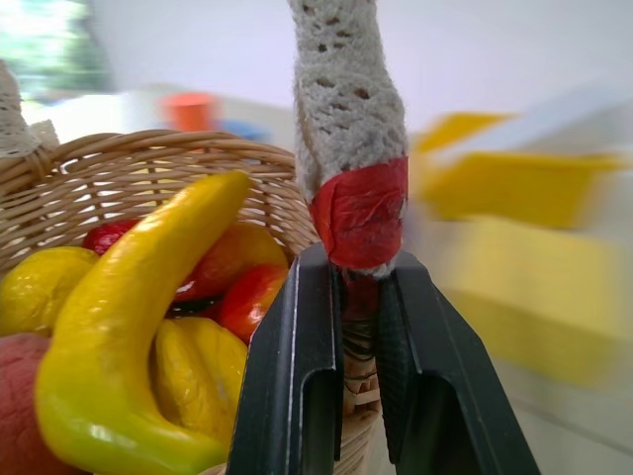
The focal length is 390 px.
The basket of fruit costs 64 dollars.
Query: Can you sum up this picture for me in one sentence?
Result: A dark gripper is closed around a lace-wrapped handle with a red band, beside a wicker basket of fruit.
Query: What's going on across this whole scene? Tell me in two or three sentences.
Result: A wicker basket filled with shiny fruit, including a banana, sits on the left, and a dark gripper holds a lace-covered piece at its rim. Blurry yellow objects lie on a pale surface to the right. An orange-red object and something blue can be made out behind the basket.
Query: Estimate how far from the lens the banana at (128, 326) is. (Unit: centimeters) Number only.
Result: 14.1
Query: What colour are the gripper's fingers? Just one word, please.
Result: Black
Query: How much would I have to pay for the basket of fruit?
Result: 64 dollars
